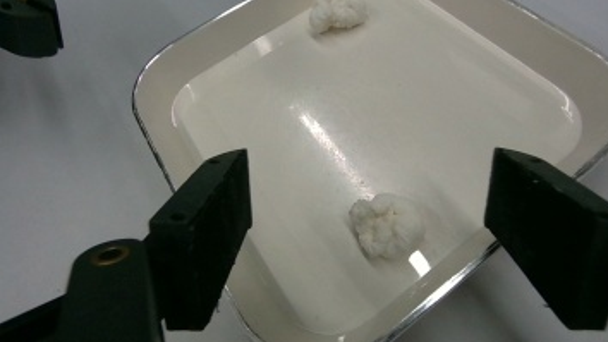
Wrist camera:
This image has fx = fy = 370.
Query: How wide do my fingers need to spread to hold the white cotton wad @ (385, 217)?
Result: It measures about 22 millimetres.
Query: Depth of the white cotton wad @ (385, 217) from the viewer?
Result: 119 millimetres, roughly.
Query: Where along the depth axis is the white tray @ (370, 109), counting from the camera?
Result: I'd say 153 millimetres.
